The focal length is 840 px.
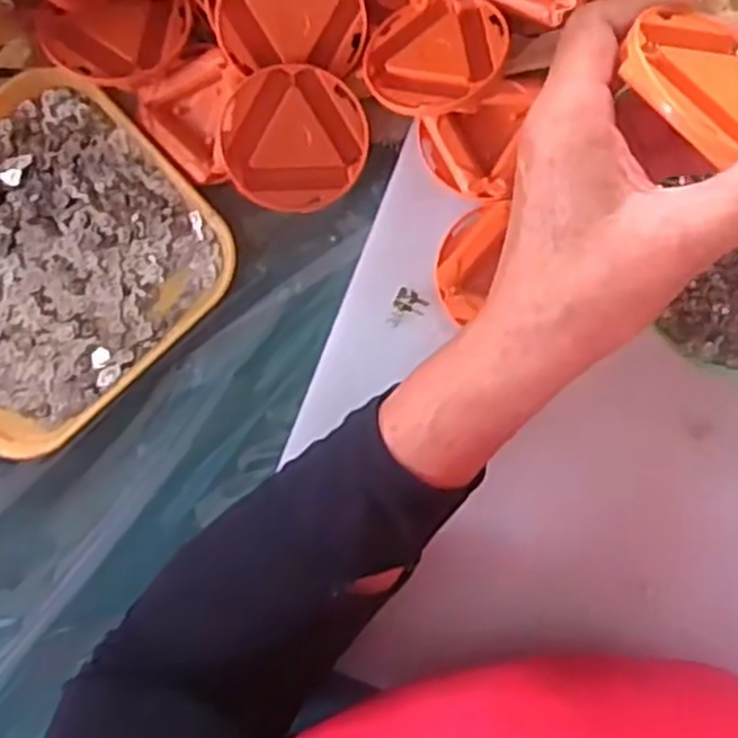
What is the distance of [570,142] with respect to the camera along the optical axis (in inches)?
9.26

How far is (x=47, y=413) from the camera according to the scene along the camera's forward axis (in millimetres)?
431

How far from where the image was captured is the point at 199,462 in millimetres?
411

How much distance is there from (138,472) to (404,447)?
0.557 ft

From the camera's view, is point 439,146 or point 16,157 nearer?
point 439,146

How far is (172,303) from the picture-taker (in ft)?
1.36

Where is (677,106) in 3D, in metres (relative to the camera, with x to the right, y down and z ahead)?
(0.089, -0.076, 0.227)

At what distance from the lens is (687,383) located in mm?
365

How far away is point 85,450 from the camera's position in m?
0.42

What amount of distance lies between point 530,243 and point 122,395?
23.4 cm

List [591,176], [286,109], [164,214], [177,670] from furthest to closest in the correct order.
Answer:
[164,214]
[286,109]
[177,670]
[591,176]

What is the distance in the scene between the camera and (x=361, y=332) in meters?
0.39

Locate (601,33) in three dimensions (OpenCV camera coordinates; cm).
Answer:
(7.2, -10.4, 24.3)

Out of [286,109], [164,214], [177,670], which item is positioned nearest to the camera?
[177,670]

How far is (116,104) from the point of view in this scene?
40.5 centimetres

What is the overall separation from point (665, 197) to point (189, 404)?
9.93 inches

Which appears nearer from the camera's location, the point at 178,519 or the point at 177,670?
the point at 177,670

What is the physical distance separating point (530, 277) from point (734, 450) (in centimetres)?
16.9

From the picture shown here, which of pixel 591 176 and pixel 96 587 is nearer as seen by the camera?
pixel 591 176

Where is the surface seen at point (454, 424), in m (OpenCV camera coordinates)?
(0.028, 0.016, 0.276)

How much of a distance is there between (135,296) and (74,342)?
0.04 m

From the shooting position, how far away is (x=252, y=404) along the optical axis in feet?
1.33

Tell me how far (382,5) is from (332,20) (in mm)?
27
